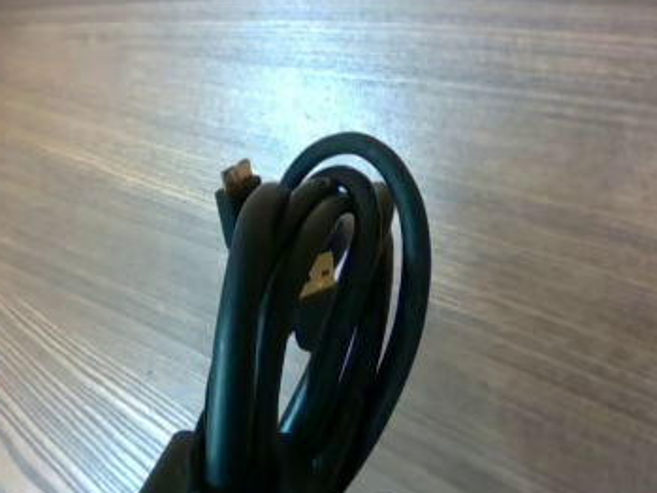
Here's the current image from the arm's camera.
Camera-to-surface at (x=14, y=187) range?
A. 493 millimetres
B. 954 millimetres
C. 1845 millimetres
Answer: A
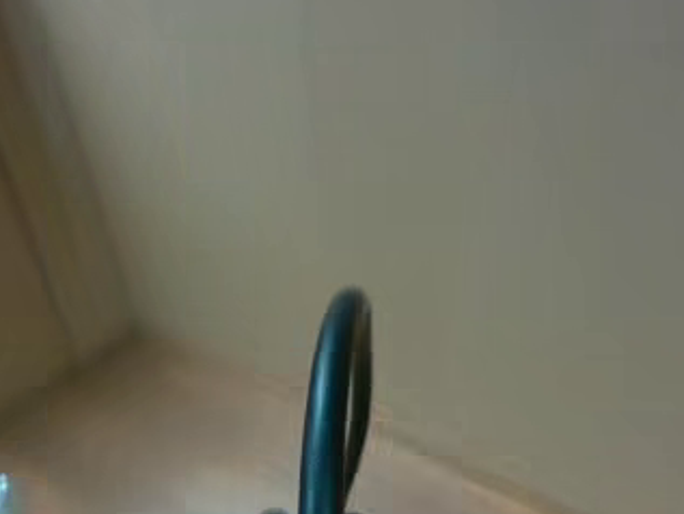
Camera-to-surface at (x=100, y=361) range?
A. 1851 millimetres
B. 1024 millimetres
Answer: B
